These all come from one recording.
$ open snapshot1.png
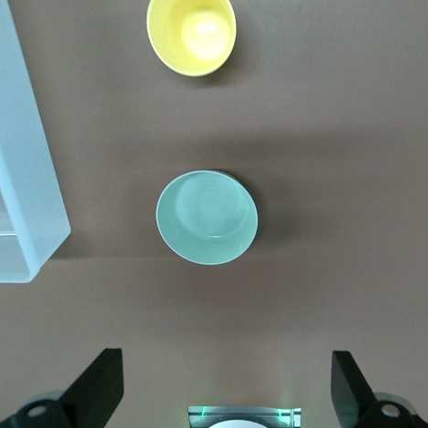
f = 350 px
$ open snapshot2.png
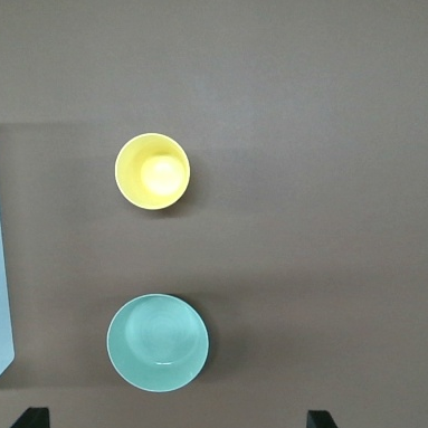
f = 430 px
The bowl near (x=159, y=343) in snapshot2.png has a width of 0.126 m.
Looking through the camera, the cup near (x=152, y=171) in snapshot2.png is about 0.520 m away.
